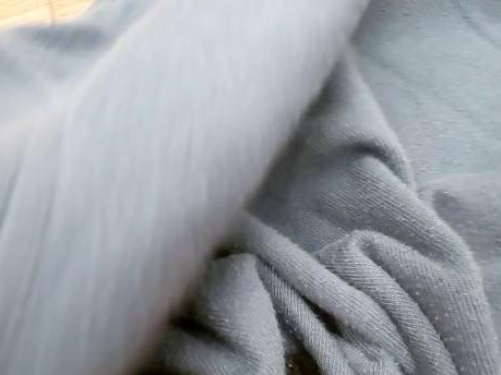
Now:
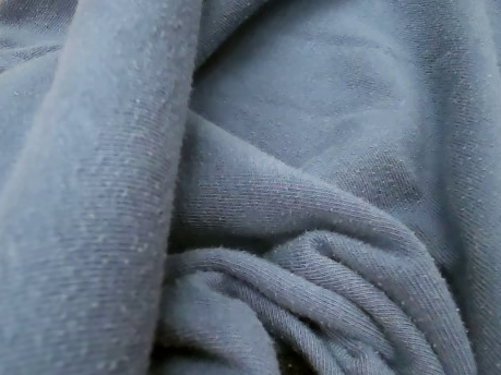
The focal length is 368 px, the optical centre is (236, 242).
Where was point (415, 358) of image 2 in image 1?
moved
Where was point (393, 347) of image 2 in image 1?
moved
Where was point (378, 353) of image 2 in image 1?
moved
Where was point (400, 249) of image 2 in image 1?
moved
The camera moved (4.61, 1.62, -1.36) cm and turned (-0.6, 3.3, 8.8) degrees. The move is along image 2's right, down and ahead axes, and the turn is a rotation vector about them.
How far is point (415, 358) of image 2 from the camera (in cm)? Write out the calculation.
In image 1: it moved, so can't triangulate
Depth by eye ≈ 8.9 cm
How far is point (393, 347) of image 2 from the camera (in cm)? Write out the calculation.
In image 1: it moved, so can't triangulate
Depth by eye ≈ 9.1 cm
